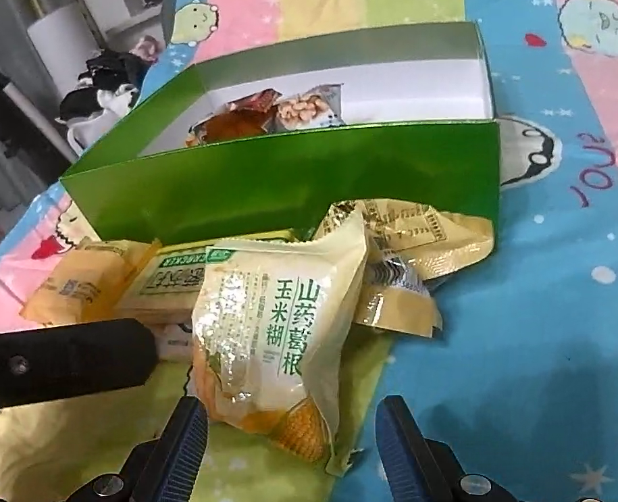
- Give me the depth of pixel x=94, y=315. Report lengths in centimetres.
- 21.7 centimetres
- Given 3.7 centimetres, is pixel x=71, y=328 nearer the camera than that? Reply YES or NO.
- NO
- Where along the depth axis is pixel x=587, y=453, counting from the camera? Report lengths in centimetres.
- 11.1 centimetres
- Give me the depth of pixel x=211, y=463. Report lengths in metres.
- 0.151 metres
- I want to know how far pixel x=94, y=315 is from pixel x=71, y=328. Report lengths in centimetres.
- 14.3 centimetres
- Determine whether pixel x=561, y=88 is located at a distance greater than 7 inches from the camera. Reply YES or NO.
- YES
